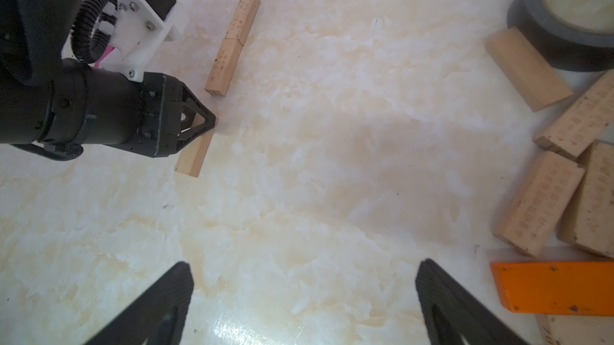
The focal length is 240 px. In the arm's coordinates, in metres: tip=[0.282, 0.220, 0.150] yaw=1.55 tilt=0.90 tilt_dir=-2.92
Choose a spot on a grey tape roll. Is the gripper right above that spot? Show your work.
Grey tape roll: pixel (578, 50)
Spot straight below the gripper: (344, 260)
Gap right in the image ≈ 0.205 m
Gap up in the image ≈ 0.152 m
Image right, in the arm's axes = (cos(yaw), sin(yaw)) = (cos(1.55), sin(1.55)) = (0.021, 1.000)
Image up, in the arm's axes = (-sin(yaw), cos(yaw)) = (-1.000, 0.021)
Move = gap right × image right + gap up × image up = 0.205 × (0.021, 1.000) + 0.152 × (-1.000, 0.021) = (-0.148, 0.208) m
New position = tip + move = (0.282, 0.220) + (-0.148, 0.208) = (0.134, 0.428) m
Length of the move = √((-0.148)² + 0.208²) = 0.255 m
Lined up (within 0.02 m)? 0.255 ≥ 0.02, so no
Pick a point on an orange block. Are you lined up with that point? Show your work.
Orange block: pixel (574, 288)
Spot straight below the gripper: (344, 260)
Gap right in the image ≈ 0.155 m
Gap up in the image ≈ -0.012 m
Image right, in the arm's axes = (cos(yaw), sin(yaw)) = (cos(1.55), sin(1.55)) = (0.021, 1.000)
Image up, in the arm's axes = (-sin(yaw), cos(yaw)) = (-1.000, 0.021)
Move = gap right × image right + gap up × image up = 0.155 × (0.021, 1.000) + (-0.012) × (-1.000, 0.021) = (0.015, 0.155) m
New position = tip + move = (0.282, 0.220) + (0.015, 0.155) = (0.297, 0.375) m
Length of the move = √(0.015² + 0.155²) = 0.156 m
Lined up (within 0.02 m)? 0.156 ≥ 0.02, so no
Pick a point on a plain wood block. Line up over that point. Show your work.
Plain wood block: pixel (529, 72)
Spot straight below the gripper: (344, 260)
Gap right in the image ≈ 0.174 m
Gap up in the image ≈ 0.146 m
Image right, in the arm's axes = (cos(yaw), sin(yaw)) = (cos(1.55), sin(1.55)) = (0.021, 1.000)
Image up, in the arm's axes = (-sin(yaw), cos(yaw)) = (-1.000, 0.021)
Move = gap right × image right + gap up × image up = 0.174 × (0.021, 1.000) + 0.146 × (-1.000, 0.021) = (-0.142, 0.177) m
New position = tip + move = (0.282, 0.220) + (-0.142, 0.177) = (0.140, 0.397) m
Length of the move = √((-0.142)² + 0.177²) = 0.227 m
Lined up before the move (within 0.02 m)? 0.227 ≥ 0.02, so no
